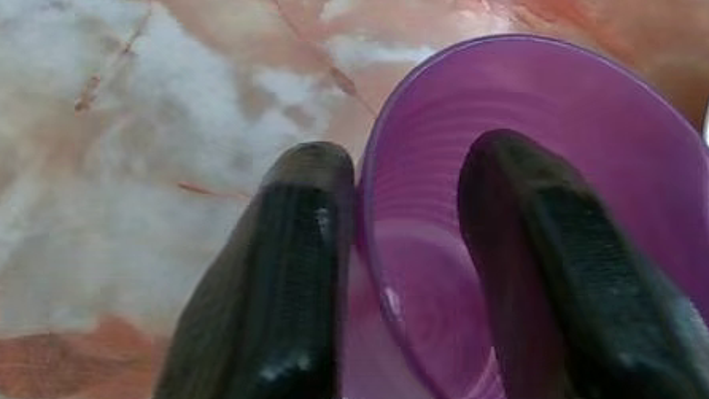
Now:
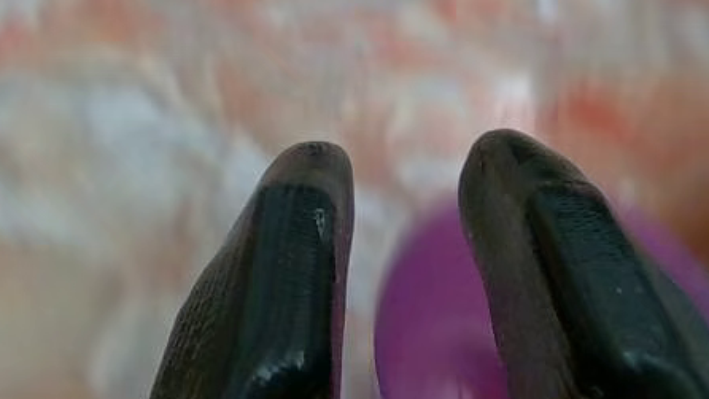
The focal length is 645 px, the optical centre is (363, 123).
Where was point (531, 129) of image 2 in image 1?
[486, 14]
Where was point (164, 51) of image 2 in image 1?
out of view
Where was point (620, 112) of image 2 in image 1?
[584, 0]
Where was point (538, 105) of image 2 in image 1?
out of view
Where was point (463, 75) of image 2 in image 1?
out of view
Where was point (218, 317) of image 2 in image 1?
on the gripper
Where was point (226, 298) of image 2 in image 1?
on the gripper
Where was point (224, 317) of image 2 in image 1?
on the gripper
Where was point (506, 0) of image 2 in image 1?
out of view
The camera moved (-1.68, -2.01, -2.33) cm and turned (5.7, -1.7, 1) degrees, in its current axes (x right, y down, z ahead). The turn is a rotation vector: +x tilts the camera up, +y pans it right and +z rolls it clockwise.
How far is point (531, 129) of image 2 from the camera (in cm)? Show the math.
Match in image 1: (486, 14)
Lens distortion: small
With the camera's turn undone = (486, 14) rotated by (-5.7, 1.7, -1) degrees = (503, 76)
Parallax in y = 76 - 129 = -53 px
Pixels from centre = 76 - 123 = -47 px
Depth = (focal length * move down - pixels from centre * move ahead) / parallax = (645 * (-2.01) - (-47) * (-2.33)) / (-53) = (-1296.45 - 109.51) / (-53) = -1405.96 / (-53) = 26.5 cm
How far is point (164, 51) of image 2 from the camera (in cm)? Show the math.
Match in image 1: out of view, so can't triangulate
Depth: about 27.0 cm
